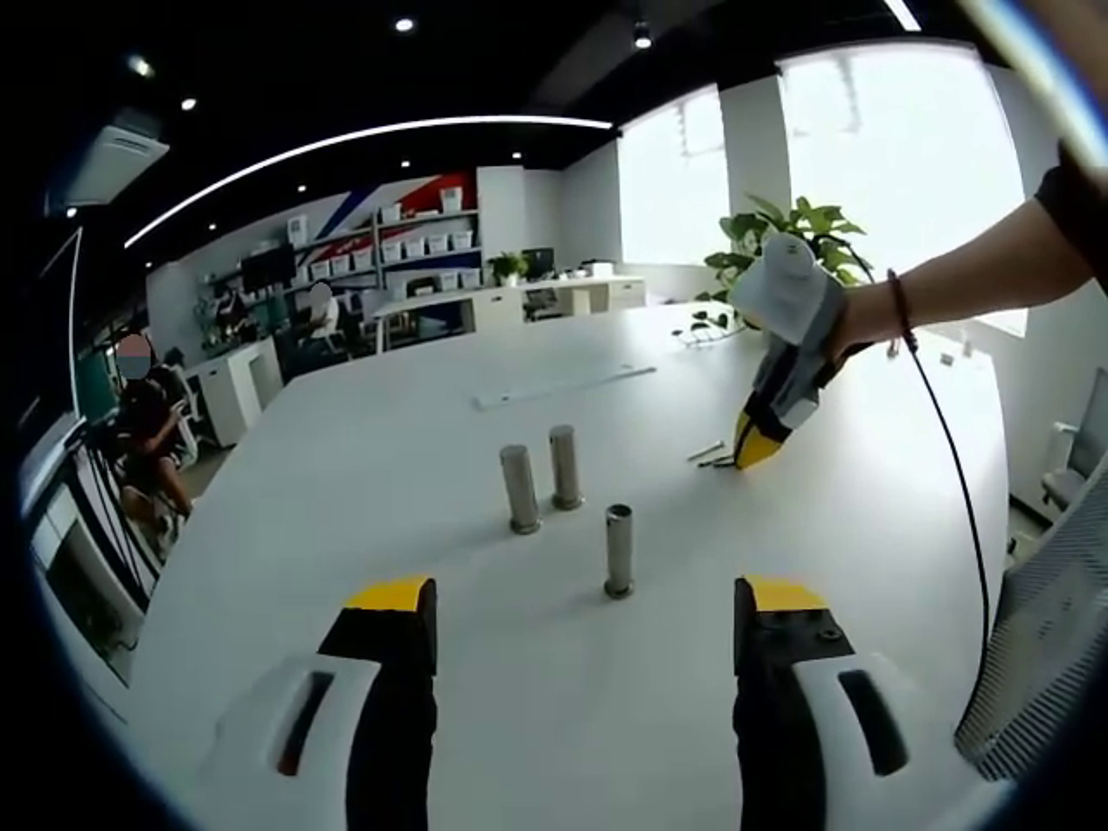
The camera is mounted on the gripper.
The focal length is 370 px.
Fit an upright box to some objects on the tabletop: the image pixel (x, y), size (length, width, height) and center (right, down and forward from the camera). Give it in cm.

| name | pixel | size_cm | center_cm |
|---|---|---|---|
| metal cylinder | [618, 518] | [1.3, 1.0, 6.2] | [3.6, 7.9, 19.0] |

